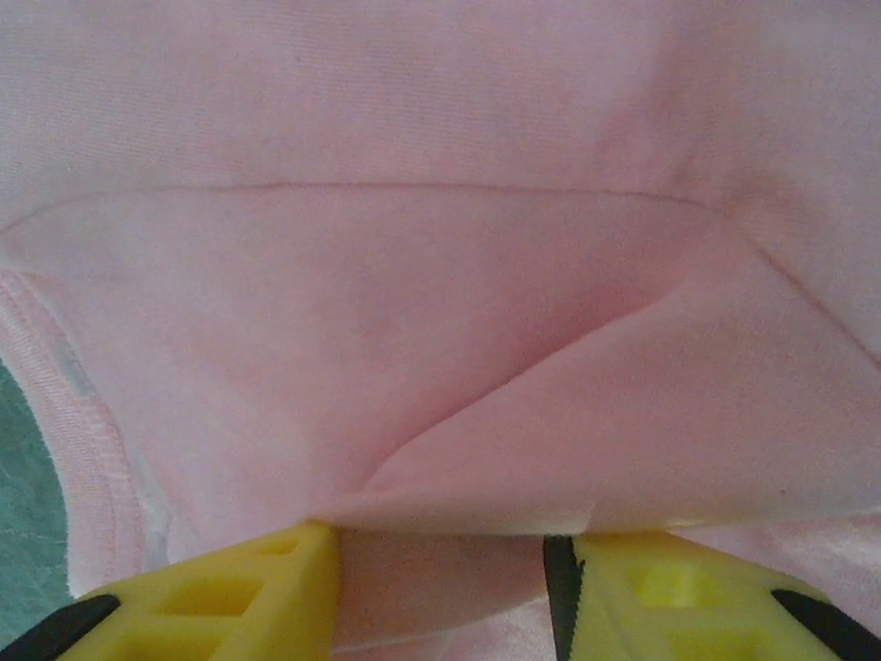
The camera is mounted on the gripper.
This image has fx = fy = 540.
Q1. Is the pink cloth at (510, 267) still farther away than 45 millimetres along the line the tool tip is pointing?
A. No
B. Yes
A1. A. No

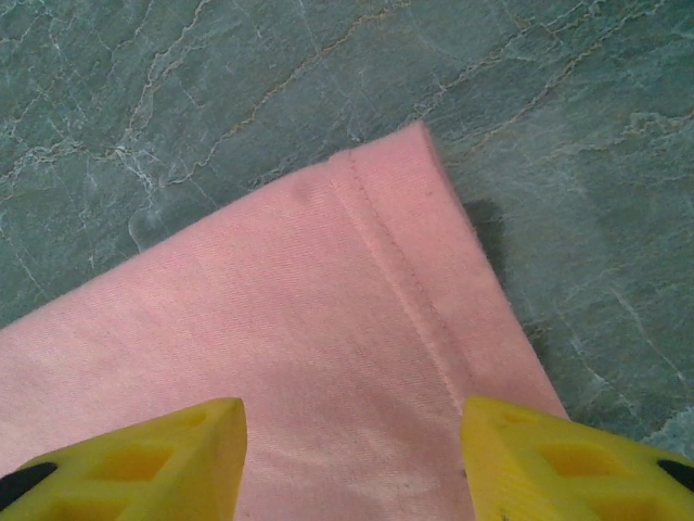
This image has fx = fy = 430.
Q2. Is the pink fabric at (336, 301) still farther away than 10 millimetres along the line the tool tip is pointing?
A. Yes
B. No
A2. A. Yes

